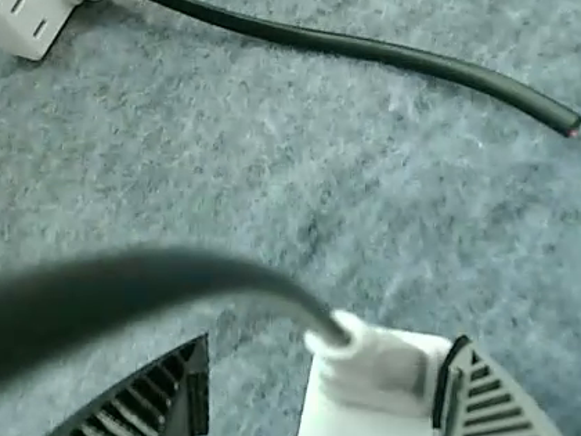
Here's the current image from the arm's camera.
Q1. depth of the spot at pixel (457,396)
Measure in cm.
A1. About 10.7 cm.

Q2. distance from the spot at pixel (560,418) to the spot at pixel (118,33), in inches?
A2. The distance is about 6.5 in.

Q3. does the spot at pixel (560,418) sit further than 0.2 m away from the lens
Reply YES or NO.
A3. NO

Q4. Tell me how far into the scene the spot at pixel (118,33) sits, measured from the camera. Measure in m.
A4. Its depth is about 0.203 m.

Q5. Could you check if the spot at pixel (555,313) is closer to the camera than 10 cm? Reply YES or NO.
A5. NO

